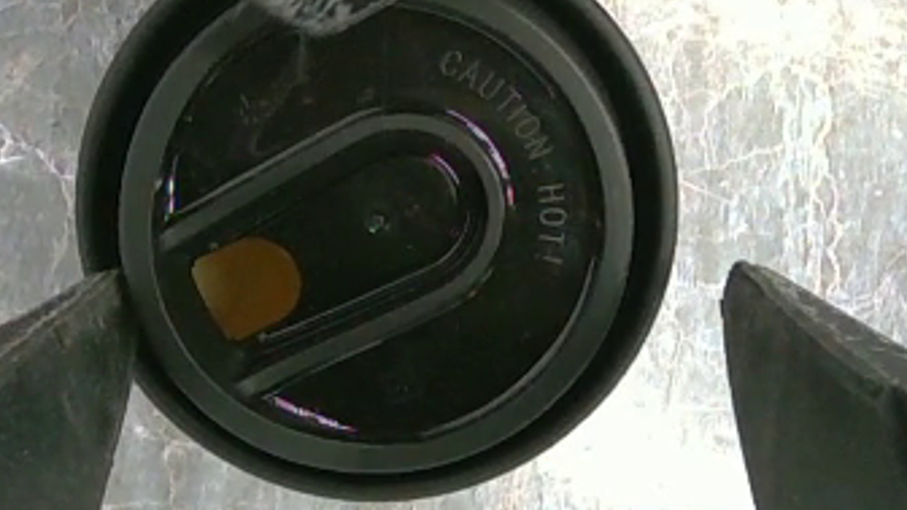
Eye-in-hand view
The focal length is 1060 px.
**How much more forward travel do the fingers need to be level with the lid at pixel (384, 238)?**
6 millimetres

